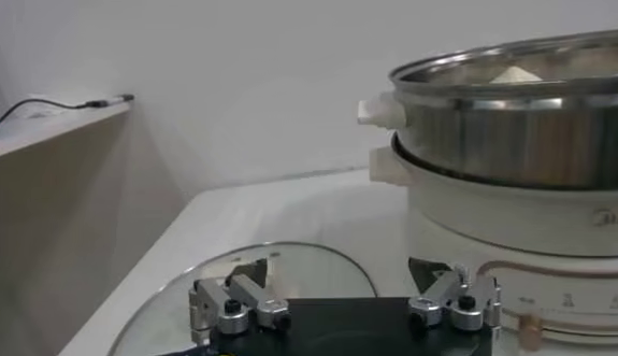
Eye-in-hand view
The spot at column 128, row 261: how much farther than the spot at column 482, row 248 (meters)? The distance from the camera to the spot at column 128, row 261 minus the distance to the spot at column 482, row 248 comes out to 0.591 m.
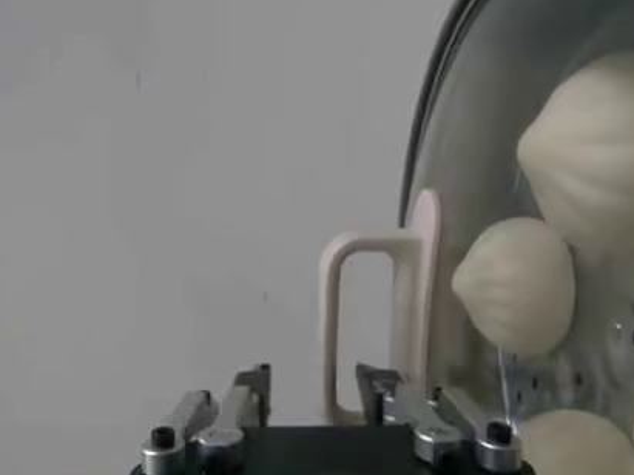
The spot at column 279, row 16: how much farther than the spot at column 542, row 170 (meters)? The distance from the camera to the spot at column 279, row 16 minus the distance to the spot at column 542, row 170 comes out to 0.293 m.
